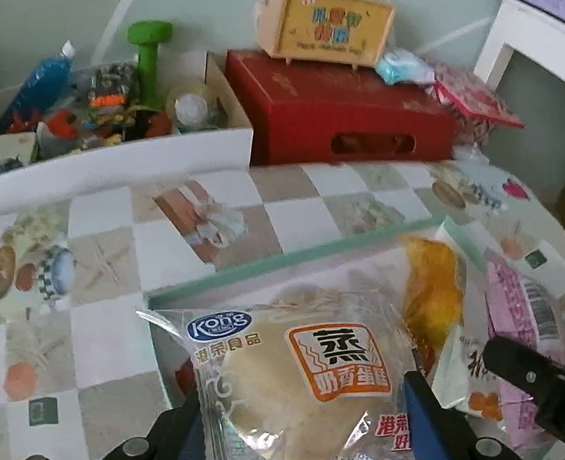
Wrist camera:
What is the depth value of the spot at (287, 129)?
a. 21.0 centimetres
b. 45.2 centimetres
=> b
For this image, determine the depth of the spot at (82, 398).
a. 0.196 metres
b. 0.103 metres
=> a
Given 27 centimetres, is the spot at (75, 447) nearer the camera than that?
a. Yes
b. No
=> a
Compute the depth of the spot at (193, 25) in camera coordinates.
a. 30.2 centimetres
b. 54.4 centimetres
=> b
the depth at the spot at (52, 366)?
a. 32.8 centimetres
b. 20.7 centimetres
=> b
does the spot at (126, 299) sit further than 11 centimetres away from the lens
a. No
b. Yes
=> b
